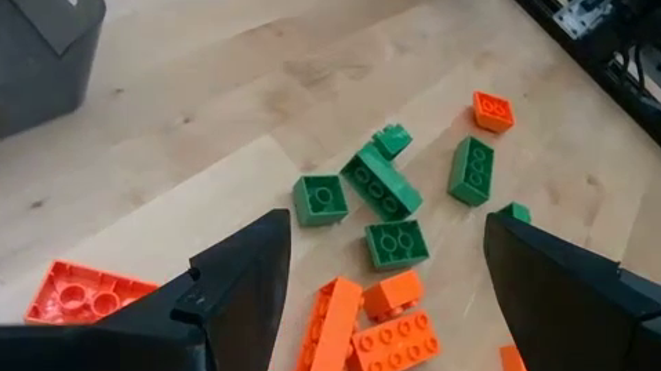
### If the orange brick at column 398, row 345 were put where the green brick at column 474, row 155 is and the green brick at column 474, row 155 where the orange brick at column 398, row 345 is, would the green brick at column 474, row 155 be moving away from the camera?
no

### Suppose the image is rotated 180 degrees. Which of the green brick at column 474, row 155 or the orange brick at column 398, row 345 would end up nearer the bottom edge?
the green brick

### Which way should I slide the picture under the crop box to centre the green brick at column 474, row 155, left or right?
left

